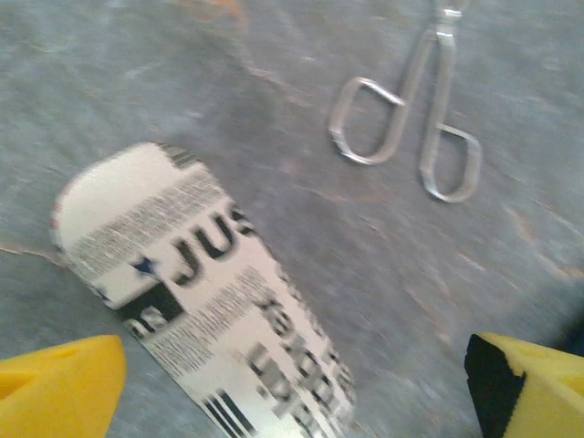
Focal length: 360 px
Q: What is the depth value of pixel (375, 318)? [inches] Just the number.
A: 8.1
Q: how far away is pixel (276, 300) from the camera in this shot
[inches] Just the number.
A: 5.8
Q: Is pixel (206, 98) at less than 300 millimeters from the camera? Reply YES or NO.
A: YES
